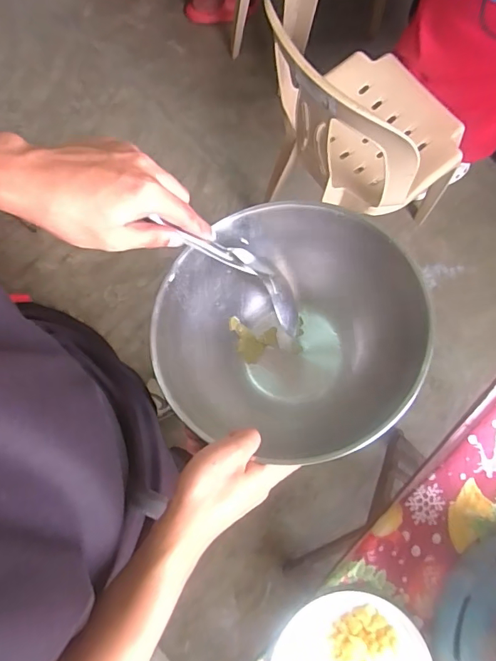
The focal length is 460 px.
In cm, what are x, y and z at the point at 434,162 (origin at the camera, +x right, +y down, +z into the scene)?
(45.0, -40.4, 111.4)

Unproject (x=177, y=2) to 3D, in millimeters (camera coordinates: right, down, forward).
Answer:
(-250, -1168, 1646)

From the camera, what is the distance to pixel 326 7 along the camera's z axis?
174.2 centimetres

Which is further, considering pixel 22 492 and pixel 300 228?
pixel 300 228

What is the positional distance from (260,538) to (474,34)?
122.5 cm

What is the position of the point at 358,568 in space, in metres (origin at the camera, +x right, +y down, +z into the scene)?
(0.148, 0.319, 0.622)

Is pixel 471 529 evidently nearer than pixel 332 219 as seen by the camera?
No

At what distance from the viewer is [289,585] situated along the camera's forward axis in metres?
1.191

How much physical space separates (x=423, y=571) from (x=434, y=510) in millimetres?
84

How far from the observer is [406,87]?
1.130 m

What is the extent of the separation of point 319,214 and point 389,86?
89.7 centimetres

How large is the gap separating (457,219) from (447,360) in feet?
1.738

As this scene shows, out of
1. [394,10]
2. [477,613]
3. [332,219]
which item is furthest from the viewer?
[394,10]

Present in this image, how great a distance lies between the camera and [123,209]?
32.3 centimetres

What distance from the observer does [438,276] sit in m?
1.515

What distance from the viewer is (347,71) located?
1.173m

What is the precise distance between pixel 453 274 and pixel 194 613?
1244mm

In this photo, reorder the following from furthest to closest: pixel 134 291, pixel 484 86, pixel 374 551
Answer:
1. pixel 134 291
2. pixel 484 86
3. pixel 374 551

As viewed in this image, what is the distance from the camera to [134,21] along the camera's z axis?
1.672 m

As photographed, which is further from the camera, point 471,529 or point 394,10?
point 394,10

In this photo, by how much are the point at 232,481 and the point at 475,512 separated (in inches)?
18.85

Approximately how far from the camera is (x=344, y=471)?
1.204 metres

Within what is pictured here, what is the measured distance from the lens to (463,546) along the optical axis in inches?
25.54
